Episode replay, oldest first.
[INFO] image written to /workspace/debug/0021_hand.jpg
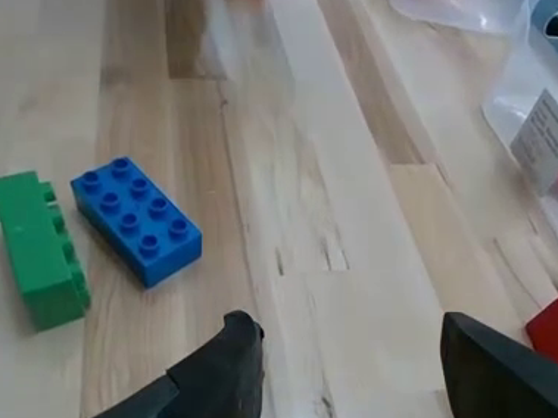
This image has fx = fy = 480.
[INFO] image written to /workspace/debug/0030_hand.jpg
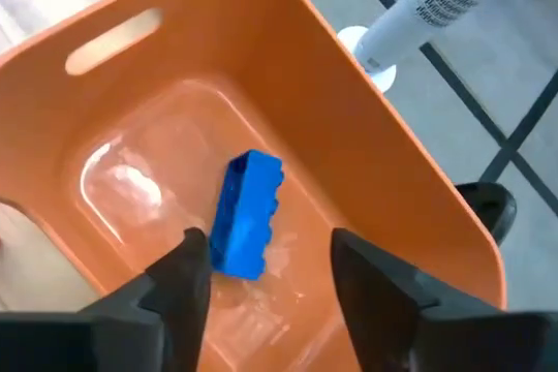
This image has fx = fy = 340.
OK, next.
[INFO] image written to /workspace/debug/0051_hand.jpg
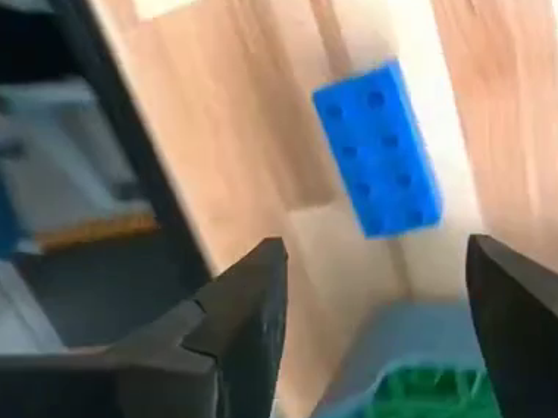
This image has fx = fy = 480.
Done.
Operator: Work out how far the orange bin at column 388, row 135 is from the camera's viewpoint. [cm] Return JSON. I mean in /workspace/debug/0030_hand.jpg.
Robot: {"answer_cm": 16.1}
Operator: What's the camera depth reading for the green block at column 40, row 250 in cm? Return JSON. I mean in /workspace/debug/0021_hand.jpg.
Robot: {"answer_cm": 19.5}
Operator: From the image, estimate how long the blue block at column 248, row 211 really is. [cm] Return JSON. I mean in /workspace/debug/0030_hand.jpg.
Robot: {"answer_cm": 6.5}
